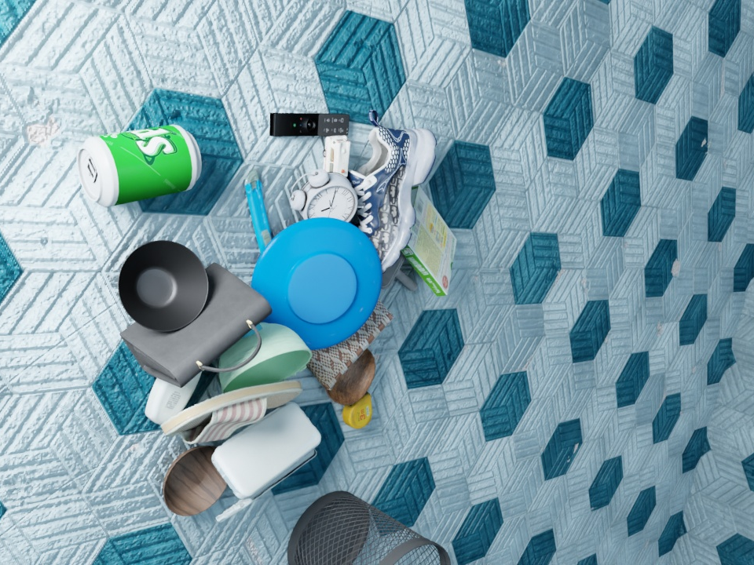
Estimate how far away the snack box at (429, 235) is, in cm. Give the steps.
Opposite edges: (413, 188), (444, 295)
Real size across the line of sight ≈ 20.5 cm
Size in pixels = sqrt((444 - 413)^2 + (295 - 188)^2) = 111 px
Focal length ≈ 720 px
Distance = focal length * real size / size in pixels = 720 * 20.5 / 111 = 133.0 cm
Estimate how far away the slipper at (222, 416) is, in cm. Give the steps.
Opposite edges: (168, 435), (297, 380)
Real size across the line of sight ≈ 21.6 cm
Size in pixels = sqrt((297 - 168)^2 + (435 - 380)^2) = 140 px
Distance = focal length * real size / size in pixels = 720 * 21.6 / 140 = 111.1 cm
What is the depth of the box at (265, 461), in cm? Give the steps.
Opposite edges: (215, 517), (320, 441)
Real size across the line of sight ≈ 21.5 cm
Size in pixels = sqrt((320 - 215)^2 + (517 - 441)^2) = 130 px
Distance = focal length * real size / size in pixels = 720 * 21.5 / 130 = 119.1 cm
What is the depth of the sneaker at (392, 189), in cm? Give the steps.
Opposite edges: (426, 129), (381, 270)
Real size across the line of sight ≈ 24.8 cm
Size in pixels = sqrt((426 - 381)^2 + (270 - 129)^2) = 148 px
Distance = focal length * real size / size in pixels = 720 * 24.8 / 148 = 120.6 cm
